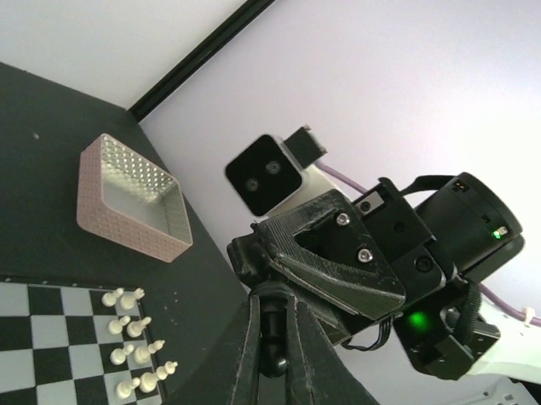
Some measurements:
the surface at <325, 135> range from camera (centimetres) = 72.3
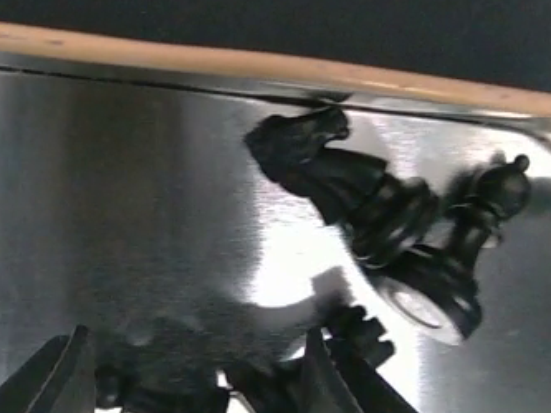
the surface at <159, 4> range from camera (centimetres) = 11.4
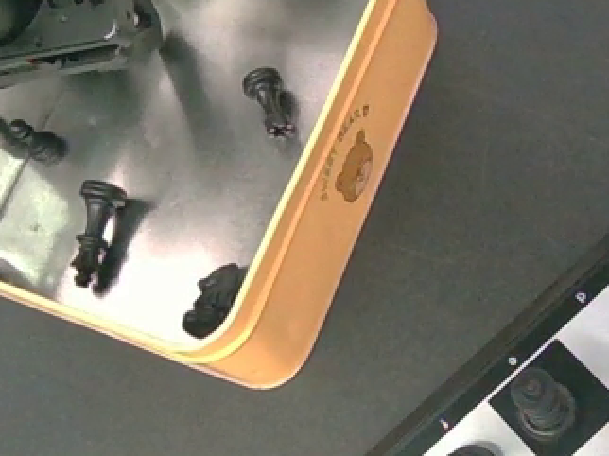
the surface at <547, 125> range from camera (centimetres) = 28.5
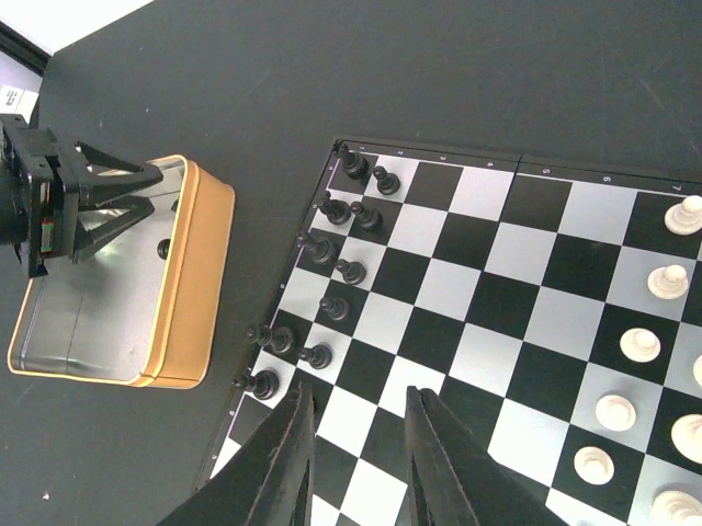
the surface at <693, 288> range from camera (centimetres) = 20.1
